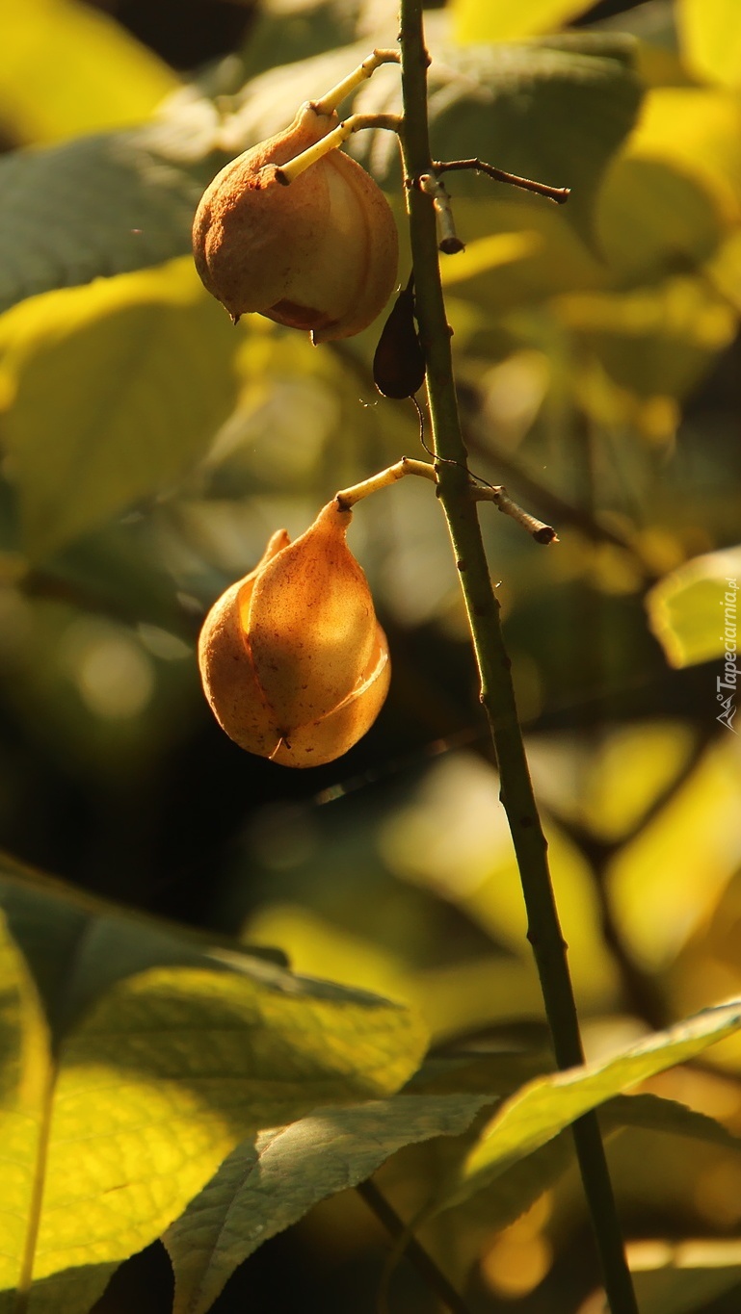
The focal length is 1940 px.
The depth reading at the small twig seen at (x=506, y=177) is 27 centimetres.
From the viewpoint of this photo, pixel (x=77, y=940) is 40 centimetres away.
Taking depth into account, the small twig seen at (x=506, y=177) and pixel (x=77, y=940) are 19 centimetres apart.
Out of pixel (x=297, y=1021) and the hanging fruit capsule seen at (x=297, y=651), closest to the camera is the hanging fruit capsule seen at (x=297, y=651).
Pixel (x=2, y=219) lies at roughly 43 centimetres from the camera.
